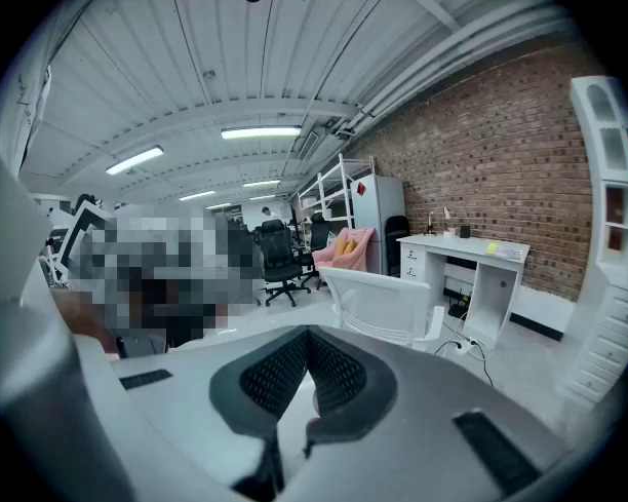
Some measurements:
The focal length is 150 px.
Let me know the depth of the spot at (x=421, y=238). 4.9 feet
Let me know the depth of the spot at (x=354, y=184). 6.9 feet
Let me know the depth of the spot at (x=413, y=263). 4.9 feet
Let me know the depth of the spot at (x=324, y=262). 7.0 feet
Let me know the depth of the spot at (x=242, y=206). 16.7 feet
